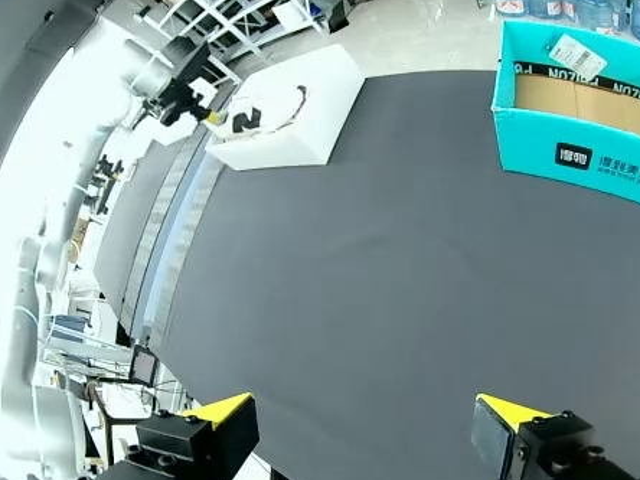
> Estimate the distance from the camera to the spot at [385, 160]. In mm, please.
610
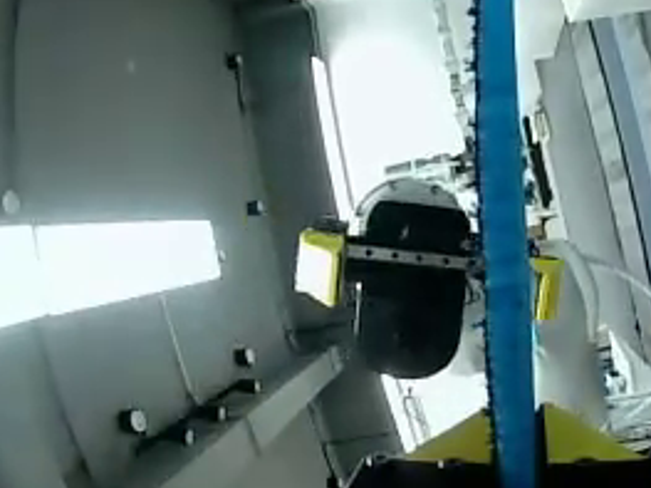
> Estimate the distance from the camera to the spot at [236, 442]. In mm, please.
3190
